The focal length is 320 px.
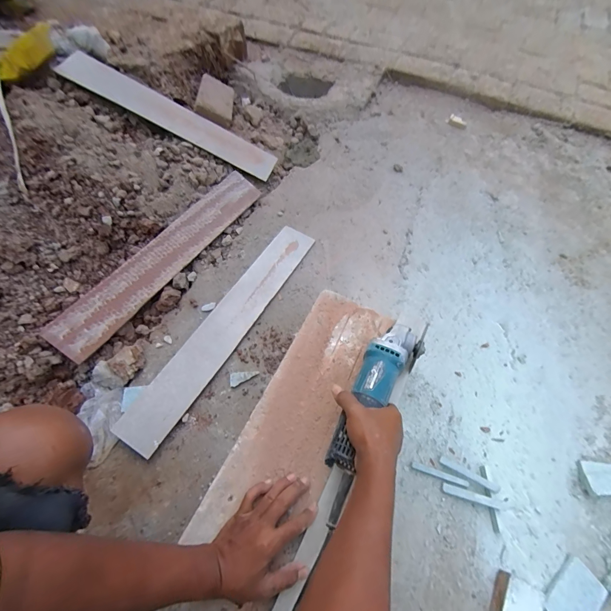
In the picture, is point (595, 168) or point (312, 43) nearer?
point (595, 168)

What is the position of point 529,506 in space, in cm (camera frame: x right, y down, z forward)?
(39.3, 35.2, 56.3)

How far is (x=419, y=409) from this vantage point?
2.087 feet

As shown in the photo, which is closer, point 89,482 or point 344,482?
point 344,482

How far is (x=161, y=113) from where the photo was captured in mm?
913

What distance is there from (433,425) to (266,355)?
362mm

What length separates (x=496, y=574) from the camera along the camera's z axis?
51.1 centimetres

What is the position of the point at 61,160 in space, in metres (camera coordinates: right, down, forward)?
(-0.585, -0.349, 0.772)

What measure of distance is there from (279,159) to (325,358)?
720mm

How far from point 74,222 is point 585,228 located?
1.31 m

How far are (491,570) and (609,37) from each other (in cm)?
193.0

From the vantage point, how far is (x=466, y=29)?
1.32 meters

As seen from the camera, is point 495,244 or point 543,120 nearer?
point 495,244

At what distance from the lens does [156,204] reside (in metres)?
0.82

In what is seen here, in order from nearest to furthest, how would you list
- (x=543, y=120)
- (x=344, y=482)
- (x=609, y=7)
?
(x=344, y=482) → (x=543, y=120) → (x=609, y=7)

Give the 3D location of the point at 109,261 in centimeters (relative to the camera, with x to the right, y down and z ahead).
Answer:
(-45.0, -10.0, 74.1)

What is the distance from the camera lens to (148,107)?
92.7 centimetres

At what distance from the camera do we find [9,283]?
64.7 cm

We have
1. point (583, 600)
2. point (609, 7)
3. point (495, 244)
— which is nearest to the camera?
point (583, 600)

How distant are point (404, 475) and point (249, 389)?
0.33 metres

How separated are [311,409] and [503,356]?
45.6cm

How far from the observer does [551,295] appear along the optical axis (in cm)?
77.9

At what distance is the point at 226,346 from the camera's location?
0.69 metres
